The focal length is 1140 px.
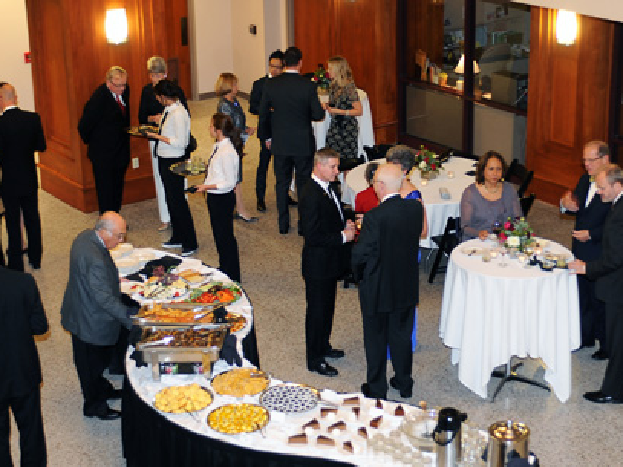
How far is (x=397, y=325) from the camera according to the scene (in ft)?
24.1

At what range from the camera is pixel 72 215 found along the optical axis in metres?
11.7

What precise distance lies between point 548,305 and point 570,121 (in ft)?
13.6

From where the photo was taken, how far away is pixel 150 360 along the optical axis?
6.35 metres

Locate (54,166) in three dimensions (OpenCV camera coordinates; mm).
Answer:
(-2707, -709, 12061)

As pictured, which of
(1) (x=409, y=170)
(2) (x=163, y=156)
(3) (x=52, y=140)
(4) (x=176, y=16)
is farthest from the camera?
(4) (x=176, y=16)

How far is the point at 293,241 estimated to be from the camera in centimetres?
1075

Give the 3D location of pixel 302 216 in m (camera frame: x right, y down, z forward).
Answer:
(-0.06, -0.11, 7.50)

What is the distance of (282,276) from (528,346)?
2934 mm

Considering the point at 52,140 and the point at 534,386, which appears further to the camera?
the point at 52,140

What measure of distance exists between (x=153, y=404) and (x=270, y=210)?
5611 mm

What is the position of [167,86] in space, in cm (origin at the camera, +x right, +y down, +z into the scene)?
(-124, -127, 985)

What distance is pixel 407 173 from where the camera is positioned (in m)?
8.43

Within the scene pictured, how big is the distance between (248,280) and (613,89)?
3.95m

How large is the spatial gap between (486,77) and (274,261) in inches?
145

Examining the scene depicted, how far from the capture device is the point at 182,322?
6787 mm

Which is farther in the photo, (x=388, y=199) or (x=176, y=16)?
(x=176, y=16)

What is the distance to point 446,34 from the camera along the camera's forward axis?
1280 cm

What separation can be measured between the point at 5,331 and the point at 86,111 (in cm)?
457

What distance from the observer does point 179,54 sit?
1584 centimetres

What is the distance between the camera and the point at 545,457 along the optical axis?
7.00 m

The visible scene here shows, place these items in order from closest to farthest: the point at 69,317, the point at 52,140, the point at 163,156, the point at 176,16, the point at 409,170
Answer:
1. the point at 69,317
2. the point at 409,170
3. the point at 163,156
4. the point at 52,140
5. the point at 176,16

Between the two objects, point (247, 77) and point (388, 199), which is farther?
point (247, 77)
